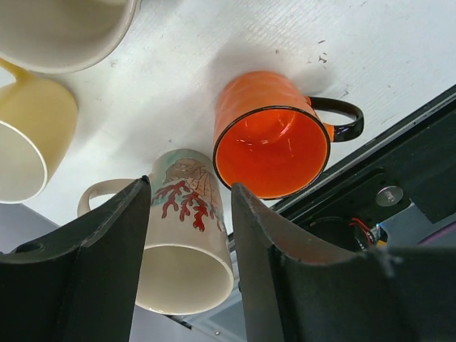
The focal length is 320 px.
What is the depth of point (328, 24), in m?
0.270
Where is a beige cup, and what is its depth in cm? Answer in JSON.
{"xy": [185, 273], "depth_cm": 29.2}
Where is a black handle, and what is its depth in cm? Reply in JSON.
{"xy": [349, 131], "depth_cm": 24.5}
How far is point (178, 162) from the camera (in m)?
0.320
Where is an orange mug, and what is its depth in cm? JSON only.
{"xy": [271, 138], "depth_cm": 31.1}
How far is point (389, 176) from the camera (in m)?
0.352
